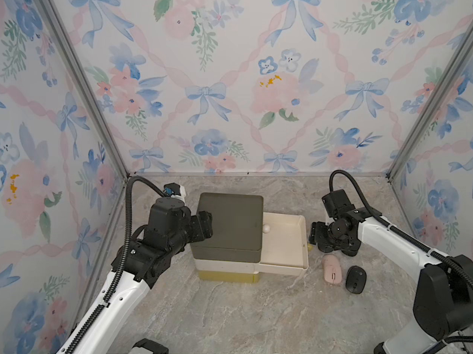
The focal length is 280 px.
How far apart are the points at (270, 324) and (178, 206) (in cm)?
50.8
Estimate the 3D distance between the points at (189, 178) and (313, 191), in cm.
53.9
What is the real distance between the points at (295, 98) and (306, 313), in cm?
73.3
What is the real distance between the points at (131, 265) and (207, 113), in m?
0.71
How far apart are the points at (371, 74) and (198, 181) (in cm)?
76.4
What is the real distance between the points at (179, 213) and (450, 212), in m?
0.90
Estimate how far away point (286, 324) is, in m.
0.84
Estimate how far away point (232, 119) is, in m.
1.07
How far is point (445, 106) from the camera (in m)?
0.95
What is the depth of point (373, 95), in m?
0.99
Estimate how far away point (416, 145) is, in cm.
111.1
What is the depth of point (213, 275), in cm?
93.0
